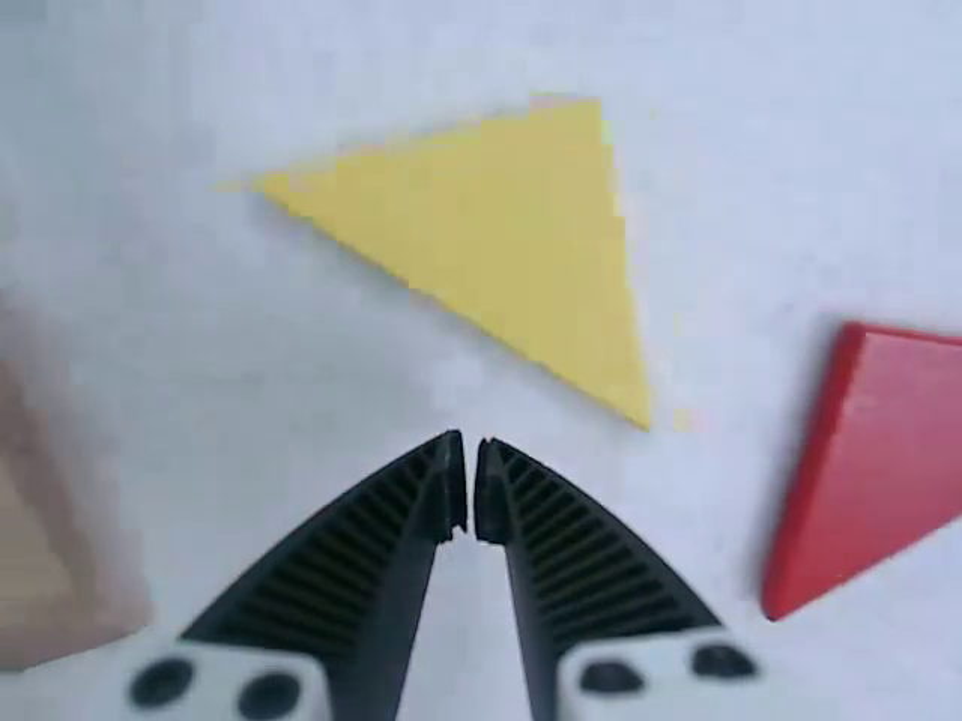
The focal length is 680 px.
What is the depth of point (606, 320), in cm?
14.4
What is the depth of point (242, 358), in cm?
14.6
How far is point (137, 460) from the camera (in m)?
0.152
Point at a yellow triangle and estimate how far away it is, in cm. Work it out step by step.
Location: (510, 257)
Opposite edges: (446, 310), (573, 101)
Size in the image = sqrt((573 - 446)**2 + (310 - 101)**2) = 245 px
Actual size ~ 4.9 cm
Depth = focal length * actual size / size in the image = 680 * 4.9 / 245 = 13.6 cm
